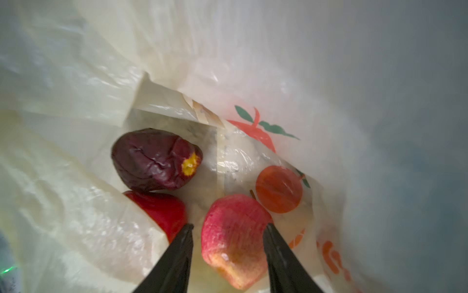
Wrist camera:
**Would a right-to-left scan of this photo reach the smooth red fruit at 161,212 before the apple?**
no

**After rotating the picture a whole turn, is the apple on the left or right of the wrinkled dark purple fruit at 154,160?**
right

